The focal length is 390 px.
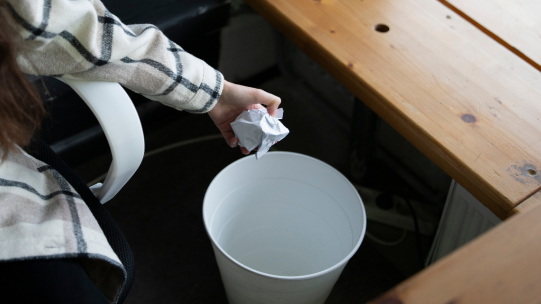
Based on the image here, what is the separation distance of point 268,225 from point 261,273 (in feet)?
1.01

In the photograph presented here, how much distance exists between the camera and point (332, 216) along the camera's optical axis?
0.82m

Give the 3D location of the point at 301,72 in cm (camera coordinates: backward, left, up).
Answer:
(-136, -11, 28)

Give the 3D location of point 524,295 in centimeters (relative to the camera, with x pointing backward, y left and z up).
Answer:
(-32, -21, -12)

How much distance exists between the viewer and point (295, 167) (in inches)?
32.1

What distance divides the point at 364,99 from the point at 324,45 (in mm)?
119

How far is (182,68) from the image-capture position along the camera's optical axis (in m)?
0.55

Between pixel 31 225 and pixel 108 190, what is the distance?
12 cm

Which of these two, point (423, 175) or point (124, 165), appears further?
point (423, 175)

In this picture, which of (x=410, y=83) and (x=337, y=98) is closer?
(x=410, y=83)

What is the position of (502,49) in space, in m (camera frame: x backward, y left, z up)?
(-0.64, -0.38, 0.17)

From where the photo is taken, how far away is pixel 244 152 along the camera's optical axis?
67cm

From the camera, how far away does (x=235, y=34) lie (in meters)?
1.18

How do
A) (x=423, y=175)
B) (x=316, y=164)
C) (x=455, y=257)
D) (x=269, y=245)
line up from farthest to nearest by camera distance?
(x=423, y=175)
(x=269, y=245)
(x=316, y=164)
(x=455, y=257)

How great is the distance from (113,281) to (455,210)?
594 mm

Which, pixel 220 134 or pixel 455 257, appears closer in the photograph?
pixel 455 257

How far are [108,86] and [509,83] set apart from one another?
22.3 inches

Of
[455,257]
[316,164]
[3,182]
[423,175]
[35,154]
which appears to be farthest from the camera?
[423,175]

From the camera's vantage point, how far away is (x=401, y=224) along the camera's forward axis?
3.46ft

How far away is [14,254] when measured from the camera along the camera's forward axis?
39 cm

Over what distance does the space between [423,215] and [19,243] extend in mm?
934

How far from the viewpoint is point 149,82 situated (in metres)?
0.53

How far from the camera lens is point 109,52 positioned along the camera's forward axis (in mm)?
479
